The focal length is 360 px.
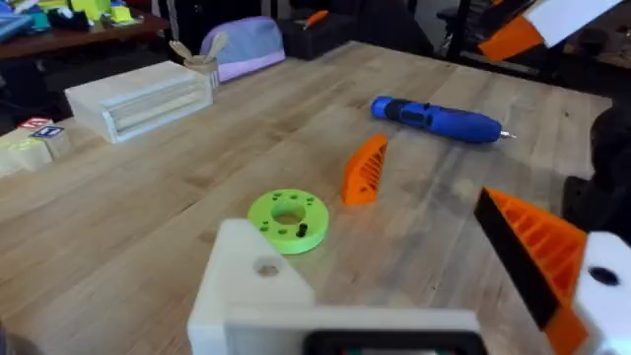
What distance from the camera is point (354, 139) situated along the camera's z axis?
0.56 meters

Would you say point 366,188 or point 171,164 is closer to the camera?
point 366,188

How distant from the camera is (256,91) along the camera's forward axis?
2.265 feet

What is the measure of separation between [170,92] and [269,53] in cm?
26.1

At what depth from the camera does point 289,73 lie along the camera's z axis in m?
0.77

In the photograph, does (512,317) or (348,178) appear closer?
(512,317)

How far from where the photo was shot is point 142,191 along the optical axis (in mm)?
439

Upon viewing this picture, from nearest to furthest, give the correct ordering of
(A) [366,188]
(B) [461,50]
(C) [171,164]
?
(A) [366,188] → (C) [171,164] → (B) [461,50]

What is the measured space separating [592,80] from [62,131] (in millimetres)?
1860

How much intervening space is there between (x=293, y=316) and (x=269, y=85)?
640 millimetres

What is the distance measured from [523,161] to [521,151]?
30mm

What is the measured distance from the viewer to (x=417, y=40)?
1.85 meters

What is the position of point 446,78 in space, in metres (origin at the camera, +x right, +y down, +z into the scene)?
(0.295, -0.227, 0.794)

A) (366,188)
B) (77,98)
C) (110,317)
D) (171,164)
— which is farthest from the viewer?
(77,98)

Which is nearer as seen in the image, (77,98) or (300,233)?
(300,233)

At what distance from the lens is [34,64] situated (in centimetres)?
126.9

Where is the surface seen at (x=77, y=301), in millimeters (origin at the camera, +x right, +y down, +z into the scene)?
(-208, 106, 317)

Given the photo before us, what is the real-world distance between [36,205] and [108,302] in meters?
0.18

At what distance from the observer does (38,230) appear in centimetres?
38.2

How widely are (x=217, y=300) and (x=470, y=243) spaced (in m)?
0.33

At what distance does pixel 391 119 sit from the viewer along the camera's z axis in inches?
24.33

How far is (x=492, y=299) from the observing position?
13.31 inches

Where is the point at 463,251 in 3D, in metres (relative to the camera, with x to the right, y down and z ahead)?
(0.161, 0.075, 0.383)
